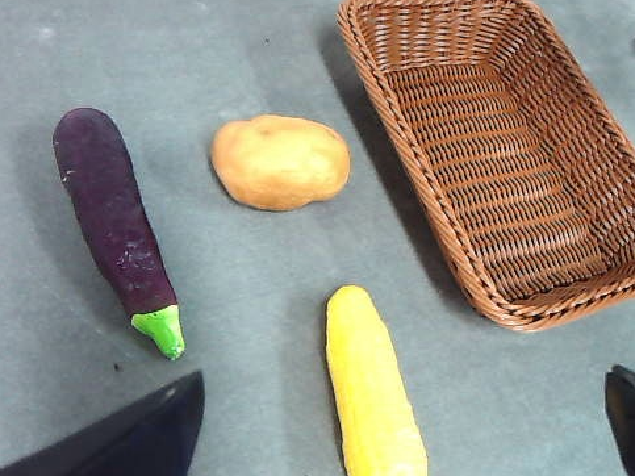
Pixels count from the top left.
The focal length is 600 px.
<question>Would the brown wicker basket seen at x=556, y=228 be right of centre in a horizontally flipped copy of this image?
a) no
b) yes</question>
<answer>a</answer>
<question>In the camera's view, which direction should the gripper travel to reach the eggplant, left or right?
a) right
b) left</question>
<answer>b</answer>
